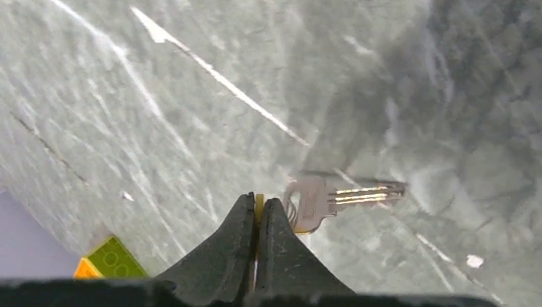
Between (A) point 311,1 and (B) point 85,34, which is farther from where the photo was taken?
(B) point 85,34

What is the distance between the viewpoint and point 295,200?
0.657ft

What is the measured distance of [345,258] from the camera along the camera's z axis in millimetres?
207

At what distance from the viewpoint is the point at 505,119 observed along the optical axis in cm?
12.0

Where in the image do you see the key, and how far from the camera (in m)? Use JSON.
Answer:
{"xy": [344, 197], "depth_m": 0.182}

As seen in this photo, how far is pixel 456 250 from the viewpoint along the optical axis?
0.524 ft

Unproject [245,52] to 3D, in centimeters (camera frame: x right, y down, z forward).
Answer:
(-1.0, -3.9, 16.8)

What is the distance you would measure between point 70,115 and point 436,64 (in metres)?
0.274

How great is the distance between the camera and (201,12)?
171mm

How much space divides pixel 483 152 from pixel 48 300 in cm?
12.6

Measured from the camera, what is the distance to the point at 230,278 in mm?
80

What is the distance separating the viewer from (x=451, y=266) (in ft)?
0.544

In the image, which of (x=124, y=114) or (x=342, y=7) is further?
(x=124, y=114)

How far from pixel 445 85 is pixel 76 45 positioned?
210 mm

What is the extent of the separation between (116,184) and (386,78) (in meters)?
0.262

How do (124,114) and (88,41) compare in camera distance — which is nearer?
(88,41)

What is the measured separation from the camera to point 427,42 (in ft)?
0.397

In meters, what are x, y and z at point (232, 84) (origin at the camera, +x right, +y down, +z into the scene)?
(-0.016, -0.029, 0.184)
